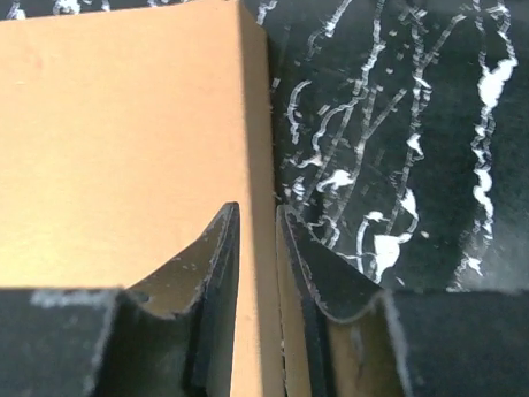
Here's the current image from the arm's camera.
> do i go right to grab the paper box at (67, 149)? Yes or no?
no
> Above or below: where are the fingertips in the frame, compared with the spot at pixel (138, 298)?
above
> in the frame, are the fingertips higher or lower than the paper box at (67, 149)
lower
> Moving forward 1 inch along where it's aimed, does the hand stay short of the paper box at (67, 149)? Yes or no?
yes
